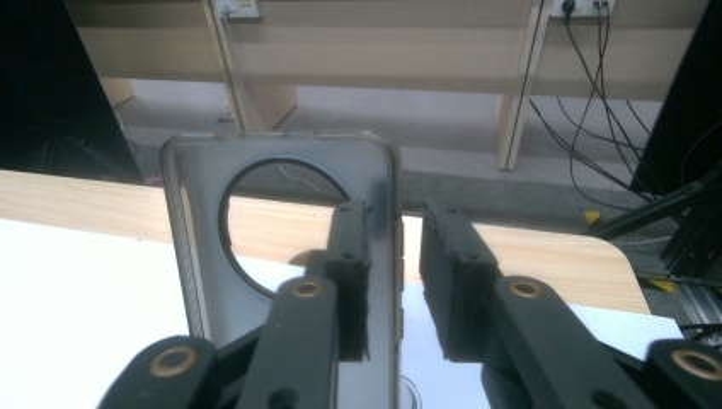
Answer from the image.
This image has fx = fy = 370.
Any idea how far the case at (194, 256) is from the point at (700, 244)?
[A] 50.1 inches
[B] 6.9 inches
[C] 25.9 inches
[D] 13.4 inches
[A] 50.1 inches
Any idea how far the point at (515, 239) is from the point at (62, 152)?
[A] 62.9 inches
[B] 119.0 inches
[A] 62.9 inches
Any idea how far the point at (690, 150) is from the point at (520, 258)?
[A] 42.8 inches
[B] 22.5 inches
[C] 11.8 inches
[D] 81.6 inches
[A] 42.8 inches
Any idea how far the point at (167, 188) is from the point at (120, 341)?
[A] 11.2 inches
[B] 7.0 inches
[B] 7.0 inches
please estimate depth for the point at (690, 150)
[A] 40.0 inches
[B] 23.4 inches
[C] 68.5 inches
[A] 40.0 inches
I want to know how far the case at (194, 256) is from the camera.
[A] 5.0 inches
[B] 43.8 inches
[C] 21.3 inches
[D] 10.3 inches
[A] 5.0 inches
